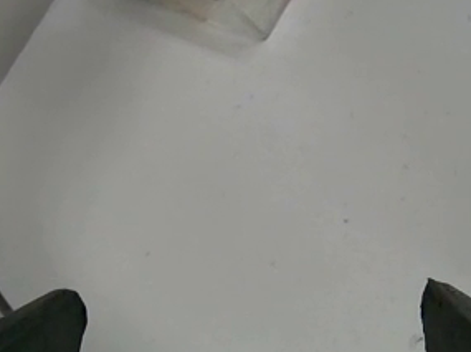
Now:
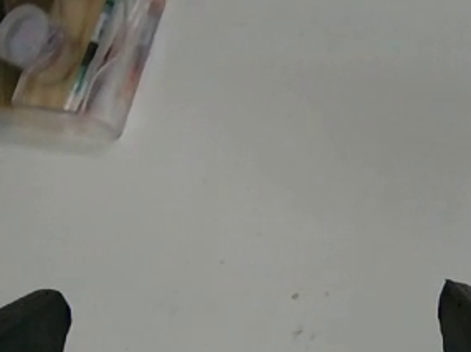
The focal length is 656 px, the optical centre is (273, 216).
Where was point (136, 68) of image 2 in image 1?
out of view
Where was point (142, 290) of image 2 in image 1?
[244, 229]
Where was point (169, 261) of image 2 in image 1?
[283, 204]
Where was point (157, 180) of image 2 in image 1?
[294, 102]
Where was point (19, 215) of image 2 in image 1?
[136, 108]
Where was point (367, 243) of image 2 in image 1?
out of view
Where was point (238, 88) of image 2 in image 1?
[423, 4]
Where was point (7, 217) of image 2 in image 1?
[125, 107]
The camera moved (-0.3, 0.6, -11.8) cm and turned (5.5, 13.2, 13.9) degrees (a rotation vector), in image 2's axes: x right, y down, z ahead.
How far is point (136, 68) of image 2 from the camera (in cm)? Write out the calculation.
Same point in image 1: out of view, so can't triangulate
Depth ≈ 61.8 cm
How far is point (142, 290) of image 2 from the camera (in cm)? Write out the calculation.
Same point in image 1: (244, 229)
Lens distortion: small
With the camera's turn undone = (244, 229) rotated by (-5.5, -13.2, -13.9) degrees = (101, 319)
Disparity in x = 101 - 142 = -41 px
Pixels from centre = 101 - 273 = -172 px
Depth = (focal length * move right - pixels from centre * move ahead) / disparity = (656 * (-0.3) - (-172) * (-11.8)) / (-41) = (-196.8 - 2029.6) / (-41) = -2226.4 / (-41) = 54.3 cm
